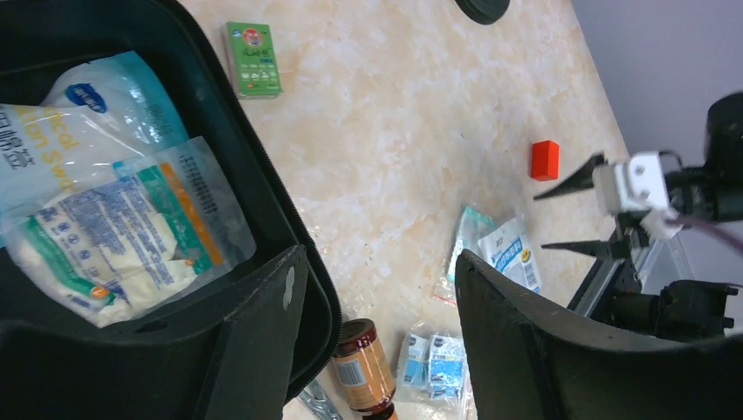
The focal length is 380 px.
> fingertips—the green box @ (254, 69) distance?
22.4 cm
